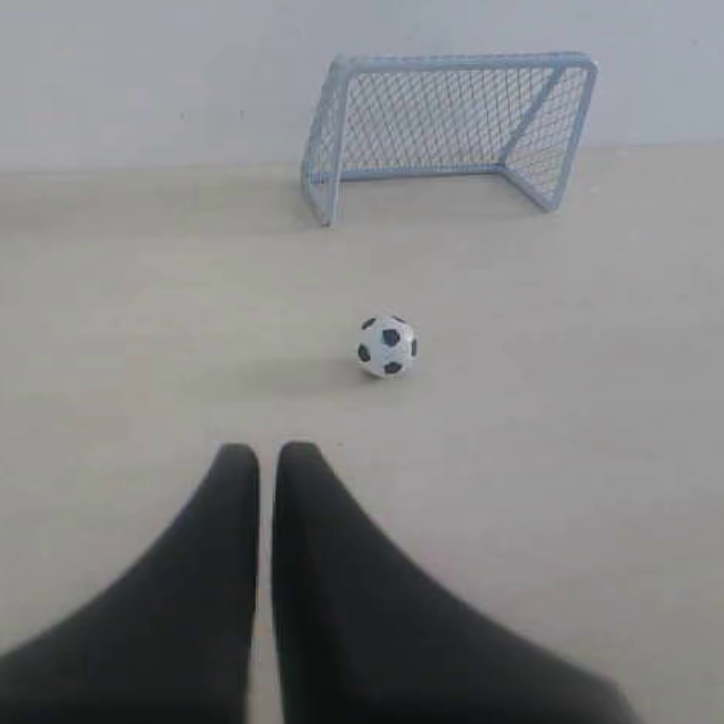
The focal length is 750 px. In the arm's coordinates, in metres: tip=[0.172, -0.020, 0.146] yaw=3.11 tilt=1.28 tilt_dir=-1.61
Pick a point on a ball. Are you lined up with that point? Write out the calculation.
Ball: at (388, 345)
Spot straight below the gripper: below the image
Gap right in the image: about 0.069 m
Gap up in the image: about 0.246 m
Image right, in the arm's axes = (cos(yaw), sin(yaw)) = (cos(3.11), sin(3.11)) = (-1.000, 0.032)
Image up, in the arm's axes = (-sin(yaw), cos(yaw)) = (-0.032, -1.000)
Move = gap right * image right + gap up * image up = 0.069 * (-1.000, 0.032) + 0.246 * (-0.032, -1.000) = (-0.077, -0.244) m
New position = tip + move = (0.172, -0.020) + (-0.077, -0.244) = (0.095, -0.264) m
Distance to move = sqrt((-0.077)^2 + (-0.244)^2) = 0.256 m
Lined up (within 0.02 m)? 0.256 >= 0.02, so no
